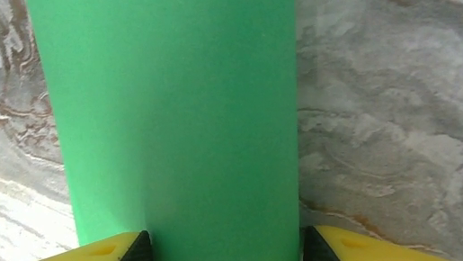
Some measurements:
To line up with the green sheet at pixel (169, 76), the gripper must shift left.
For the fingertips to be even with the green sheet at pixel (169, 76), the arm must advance 14 millimeters.
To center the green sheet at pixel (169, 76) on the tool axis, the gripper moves 14 millimeters to the left and 43 millimeters up.
